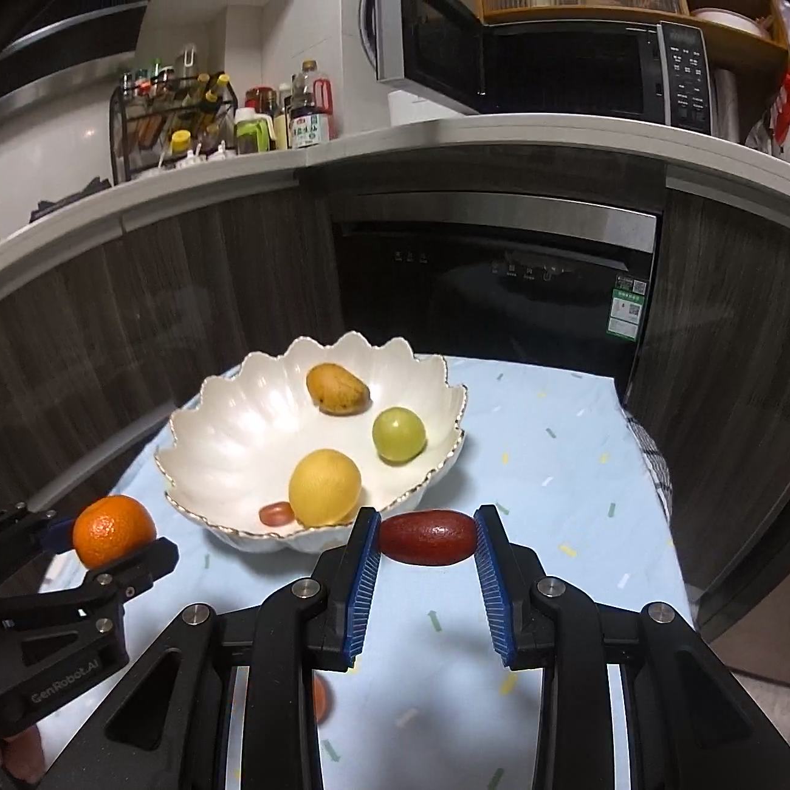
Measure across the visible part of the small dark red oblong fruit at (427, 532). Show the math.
Actual size: about 1.8 cm
Opposite edges: (427, 510), (427, 566)
Size in pixels = 566 - 510 = 56 px
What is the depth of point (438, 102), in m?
0.42
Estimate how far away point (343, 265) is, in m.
0.70
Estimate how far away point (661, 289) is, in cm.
38.3
